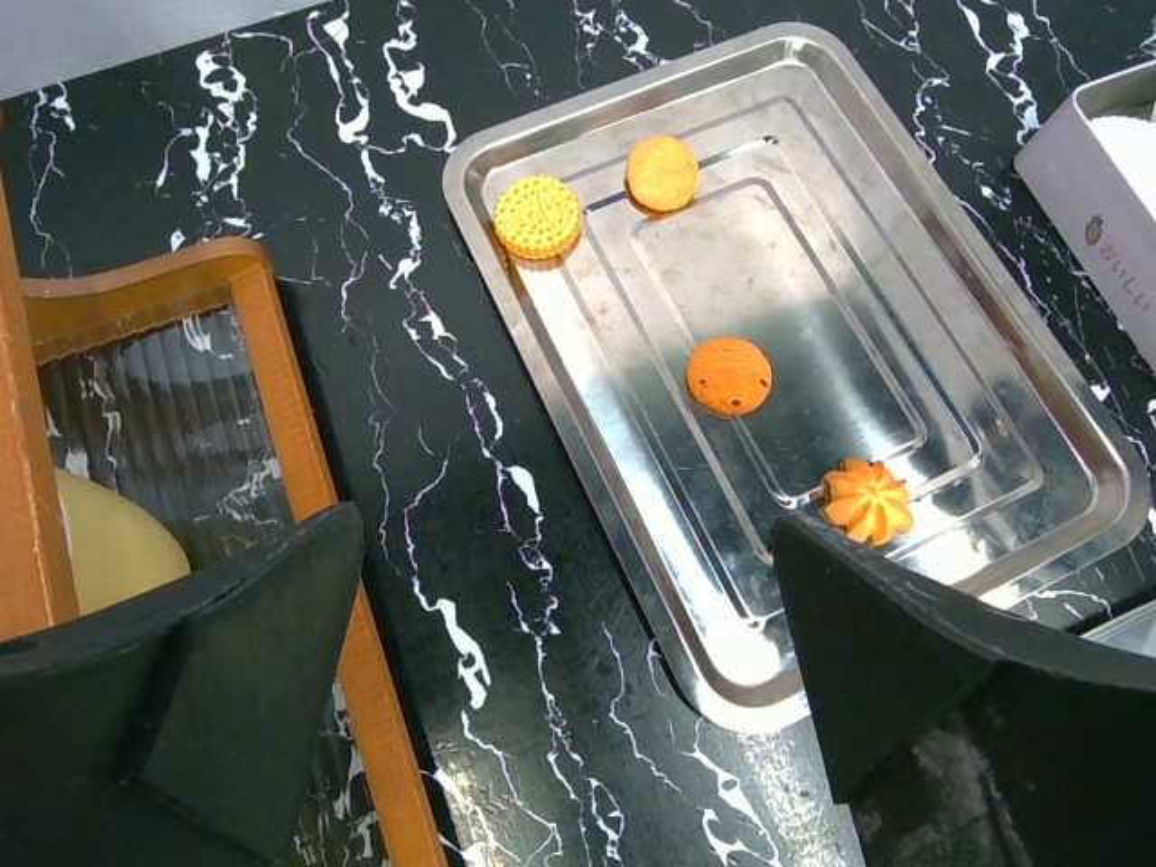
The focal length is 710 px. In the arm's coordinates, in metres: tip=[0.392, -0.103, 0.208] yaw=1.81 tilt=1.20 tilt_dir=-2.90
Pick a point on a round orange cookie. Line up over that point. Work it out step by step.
Round orange cookie: pixel (728, 371)
Where the gripper would land: (569, 616)
Offset right in the picture ≈ 0.079 m
Offset up in the picture ≈ 0.123 m
Picture right, in the arm's axes = (cos(yaw), sin(yaw)) = (cos(1.81), sin(1.81)) = (-0.237, 0.972)
Picture up, in the arm's axes = (-sin(yaw), cos(yaw)) = (-0.972, -0.237)
Move = offset right × picture right + offset up × picture up = 0.079 × (-0.237, 0.972) + 0.123 × (-0.972, -0.237) = (-0.138, 0.048) m
Goal = tip + move = (0.392, -0.103) + (-0.138, 0.048) = (0.254, -0.055) m
Length of the move = √((-0.138)² + 0.048²) = 0.146 m
Lined up to begin with (within 0.02 m)? 0.146 ≥ 0.02, so no
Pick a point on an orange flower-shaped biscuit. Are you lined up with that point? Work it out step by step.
Orange flower-shaped biscuit: pixel (869, 501)
Where the gripper would land: (569, 616)
Offset right in the picture ≈ 0.144 m
Offset up in the picture ≈ 0.054 m
Picture right, in the arm's axes = (cos(yaw), sin(yaw)) = (cos(1.81), sin(1.81)) = (-0.237, 0.972)
Picture up, in the arm's axes = (-sin(yaw), cos(yaw)) = (-0.972, -0.237)
Move = offset right × picture right + offset up × picture up = 0.144 × (-0.237, 0.972) + 0.054 × (-0.972, -0.237) = (-0.087, 0.127) m
Goal = tip + move = (0.392, -0.103) + (-0.087, 0.127) = (0.305, 0.024) m
Length of the move = √((-0.087)² + 0.127²) = 0.154 m
Lined up (within 0.02 m)? 0.154 ≥ 0.02, so no
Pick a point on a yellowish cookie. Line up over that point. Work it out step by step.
Yellowish cookie: pixel (539, 208)
Where the gripper would land: (569, 616)
Offset right in the picture ≈ -0.021 m
Offset up in the picture ≈ 0.215 m
Picture right, in the arm's axes = (cos(yaw), sin(yaw)) = (cos(1.81), sin(1.81)) = (-0.237, 0.972)
Picture up, in the arm's axes = (-sin(yaw), cos(yaw)) = (-0.972, -0.237)
Move = offset right × picture right + offset up × picture up = -0.021 × (-0.237, 0.972) + 0.215 × (-0.972, -0.237) = (-0.204, -0.071) m
Goal = tip + move = (0.392, -0.103) + (-0.204, -0.071) = (0.188, -0.174) m
Length of the move = √((-0.204)² + (-0.071)²) = 0.216 m
Lined up to begin with (within 0.02 m)? 0.216 ≥ 0.02, so no
